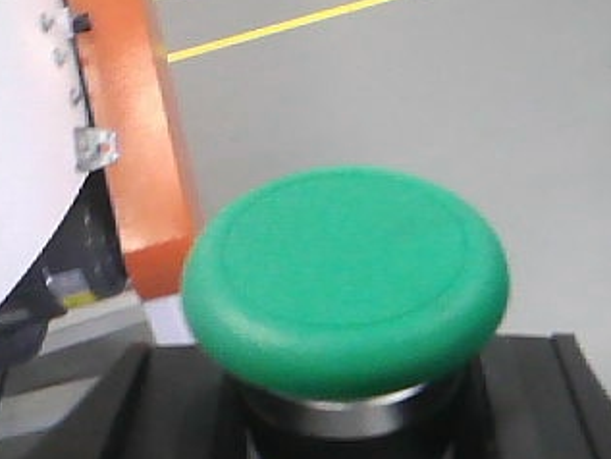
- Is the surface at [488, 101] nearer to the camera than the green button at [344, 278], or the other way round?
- The green button at [344, 278]
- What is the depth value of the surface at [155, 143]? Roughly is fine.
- 1091 mm
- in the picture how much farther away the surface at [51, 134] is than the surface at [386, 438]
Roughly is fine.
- 899 mm
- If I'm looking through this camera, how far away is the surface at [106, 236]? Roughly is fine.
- 1115 mm
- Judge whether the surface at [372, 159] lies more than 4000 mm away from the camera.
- Nope
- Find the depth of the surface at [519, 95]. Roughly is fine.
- 2183 mm
